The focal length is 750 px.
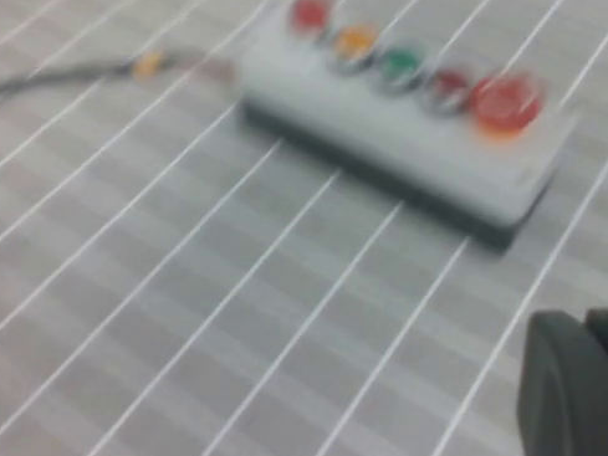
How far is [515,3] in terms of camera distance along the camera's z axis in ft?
1.97

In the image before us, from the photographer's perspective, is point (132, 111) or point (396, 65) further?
point (132, 111)

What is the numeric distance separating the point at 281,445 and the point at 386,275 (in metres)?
0.12

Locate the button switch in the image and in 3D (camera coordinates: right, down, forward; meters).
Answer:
[311, 9], at (0.005, -0.136, 0.465)

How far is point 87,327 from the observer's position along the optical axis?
42.7 cm

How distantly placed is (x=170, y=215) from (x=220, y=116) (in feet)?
0.30

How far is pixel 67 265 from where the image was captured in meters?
0.45

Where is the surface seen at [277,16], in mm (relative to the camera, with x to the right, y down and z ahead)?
(-17, -137, 485)

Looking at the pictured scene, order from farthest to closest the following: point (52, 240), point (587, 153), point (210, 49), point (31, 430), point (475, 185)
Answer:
point (210, 49) > point (587, 153) > point (52, 240) > point (475, 185) > point (31, 430)

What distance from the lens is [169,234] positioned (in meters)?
0.47

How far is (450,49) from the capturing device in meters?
0.57

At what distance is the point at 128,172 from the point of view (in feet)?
1.63

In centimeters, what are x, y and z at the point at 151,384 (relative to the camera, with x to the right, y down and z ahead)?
(-8.2, 8.5, 40.5)

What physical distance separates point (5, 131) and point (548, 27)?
16.05 inches

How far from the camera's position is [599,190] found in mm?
486

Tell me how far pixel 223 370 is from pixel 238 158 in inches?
6.18

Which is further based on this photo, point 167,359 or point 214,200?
point 214,200

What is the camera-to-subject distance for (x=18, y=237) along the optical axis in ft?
1.53
